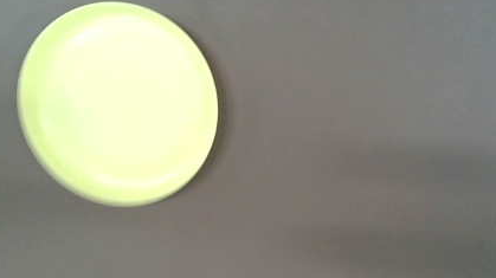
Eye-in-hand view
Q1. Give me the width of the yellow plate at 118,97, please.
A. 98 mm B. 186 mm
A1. B

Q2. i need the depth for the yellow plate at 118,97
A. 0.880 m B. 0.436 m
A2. B

